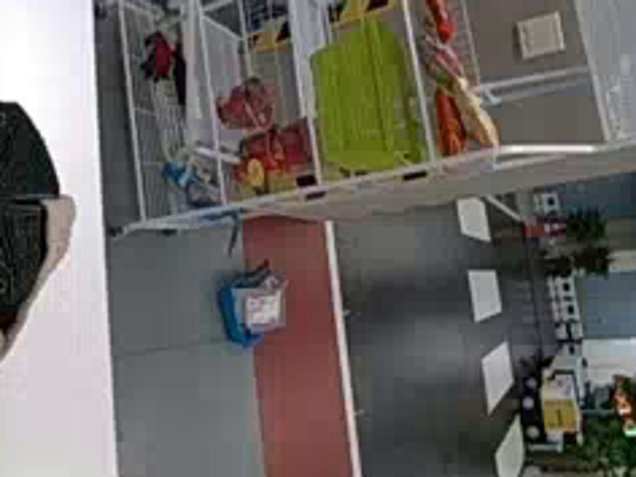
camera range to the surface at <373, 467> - 3.27 m
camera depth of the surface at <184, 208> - 1.76 m
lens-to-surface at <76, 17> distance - 0.52 m
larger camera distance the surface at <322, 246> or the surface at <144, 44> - the surface at <322, 246>
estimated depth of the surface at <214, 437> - 1.97 m
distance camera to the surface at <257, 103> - 1.54 m
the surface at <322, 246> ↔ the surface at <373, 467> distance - 1.24 m
